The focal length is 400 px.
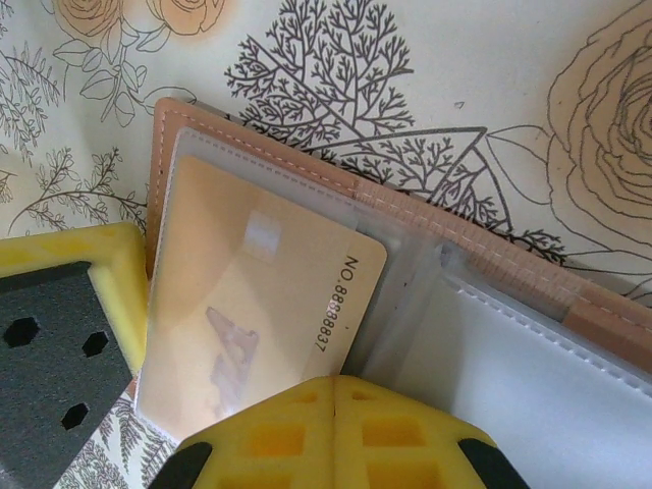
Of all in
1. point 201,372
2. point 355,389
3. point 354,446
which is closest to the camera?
point 354,446

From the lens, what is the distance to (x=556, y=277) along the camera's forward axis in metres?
0.069

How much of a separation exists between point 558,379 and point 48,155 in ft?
0.550

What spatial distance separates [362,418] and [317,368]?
0.078 feet

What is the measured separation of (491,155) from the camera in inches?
2.82

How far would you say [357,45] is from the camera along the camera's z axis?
0.079 m

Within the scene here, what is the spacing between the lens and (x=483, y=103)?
0.071 meters

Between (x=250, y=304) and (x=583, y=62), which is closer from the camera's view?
(x=583, y=62)

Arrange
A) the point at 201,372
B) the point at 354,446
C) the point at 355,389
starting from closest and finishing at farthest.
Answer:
the point at 354,446, the point at 355,389, the point at 201,372

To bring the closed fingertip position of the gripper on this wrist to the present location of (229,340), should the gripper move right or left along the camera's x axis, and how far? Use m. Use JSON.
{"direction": "left", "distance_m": 0.027}

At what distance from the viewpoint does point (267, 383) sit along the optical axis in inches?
3.92

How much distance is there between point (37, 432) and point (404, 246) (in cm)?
8.7

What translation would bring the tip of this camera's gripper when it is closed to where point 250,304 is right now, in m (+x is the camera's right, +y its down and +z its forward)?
(-0.020, -0.021, 0.003)

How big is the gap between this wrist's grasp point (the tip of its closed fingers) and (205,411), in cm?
4.2

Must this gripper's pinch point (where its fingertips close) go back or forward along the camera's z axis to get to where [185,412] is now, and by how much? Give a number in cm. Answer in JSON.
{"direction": "forward", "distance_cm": 2.2}

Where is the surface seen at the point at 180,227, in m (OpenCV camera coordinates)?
(-0.038, -0.004, 0.101)

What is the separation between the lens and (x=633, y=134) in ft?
0.201

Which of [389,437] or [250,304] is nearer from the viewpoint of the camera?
[389,437]

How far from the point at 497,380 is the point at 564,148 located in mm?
44

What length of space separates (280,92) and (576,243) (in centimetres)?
6.7

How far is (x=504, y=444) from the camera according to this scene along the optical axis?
0.078 metres

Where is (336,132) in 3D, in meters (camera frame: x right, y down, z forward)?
(0.002, -0.024, 0.085)

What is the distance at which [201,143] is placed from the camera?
9.5 centimetres

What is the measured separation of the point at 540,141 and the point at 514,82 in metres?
0.011

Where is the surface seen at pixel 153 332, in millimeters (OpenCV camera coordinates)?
(-51, 26, 115)

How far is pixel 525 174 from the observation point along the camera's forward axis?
7.0 cm

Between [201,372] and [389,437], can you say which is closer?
[389,437]
